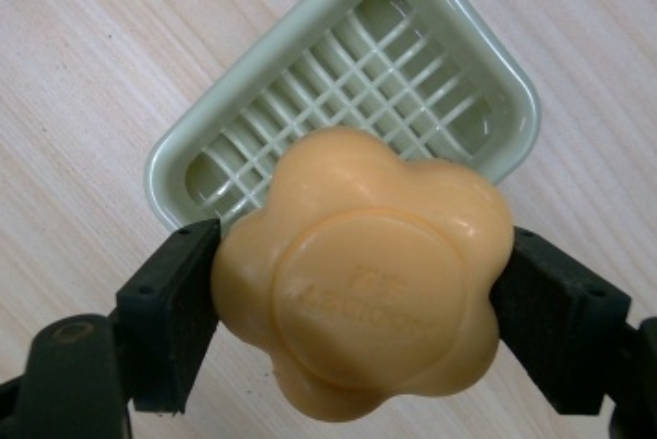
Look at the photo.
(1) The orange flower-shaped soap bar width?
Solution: Approx. 5.8cm.
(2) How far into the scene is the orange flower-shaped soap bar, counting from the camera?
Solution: Approx. 7.3cm.
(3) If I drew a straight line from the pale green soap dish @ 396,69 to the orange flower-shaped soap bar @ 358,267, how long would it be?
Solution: Approx. 9.7cm.
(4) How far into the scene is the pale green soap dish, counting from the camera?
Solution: Approx. 14.4cm.
